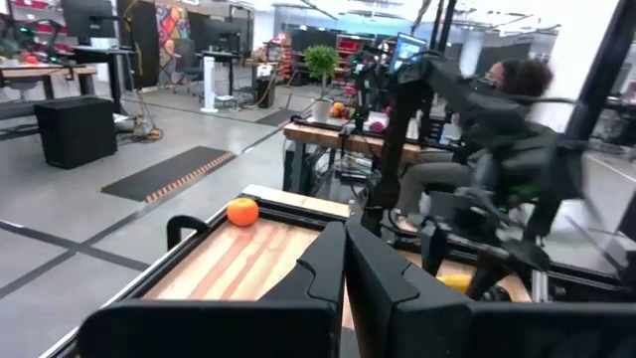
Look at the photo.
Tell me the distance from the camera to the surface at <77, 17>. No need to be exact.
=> Approximately 3.4 metres.
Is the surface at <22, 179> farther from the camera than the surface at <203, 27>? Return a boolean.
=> False
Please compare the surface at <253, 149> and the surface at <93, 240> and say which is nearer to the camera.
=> The surface at <93, 240>.
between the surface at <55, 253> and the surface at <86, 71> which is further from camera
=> The surface at <86, 71>.
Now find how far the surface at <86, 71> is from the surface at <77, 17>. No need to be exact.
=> Approximately 0.7 metres.
